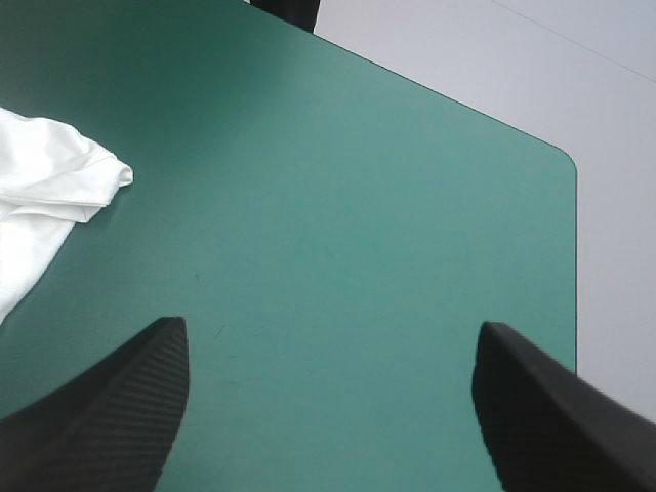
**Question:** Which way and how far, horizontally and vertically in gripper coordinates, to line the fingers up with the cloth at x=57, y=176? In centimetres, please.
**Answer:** left by 23.1 cm; down by 4.4 cm

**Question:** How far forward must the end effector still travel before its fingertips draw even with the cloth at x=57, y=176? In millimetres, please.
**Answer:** 315 mm

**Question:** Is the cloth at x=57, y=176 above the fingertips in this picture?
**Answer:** yes

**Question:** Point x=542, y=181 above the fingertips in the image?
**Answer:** yes

